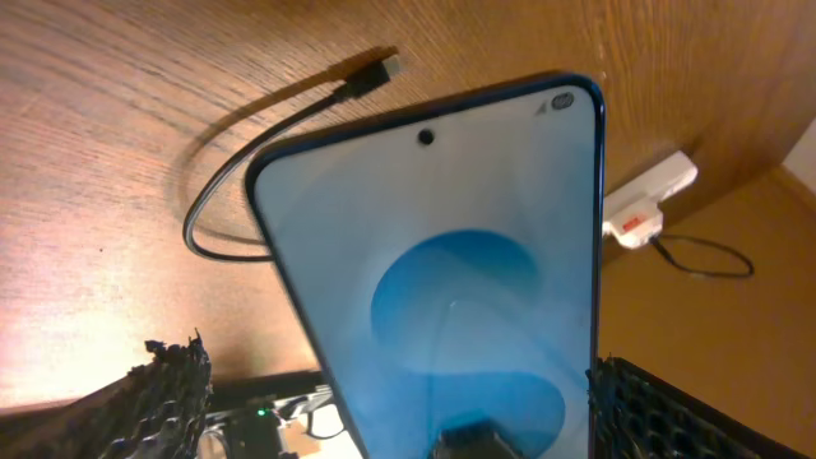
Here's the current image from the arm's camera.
how much sideways and how much vertical for the gripper to target the phone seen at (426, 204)
0.5 centimeters to the right, 3.9 centimeters up.
Fingertips to the white adapter, what's the distance?
42.3 centimeters.
What's the forward offset of the phone from the fingertips along the tool axis?
0.9 centimeters.
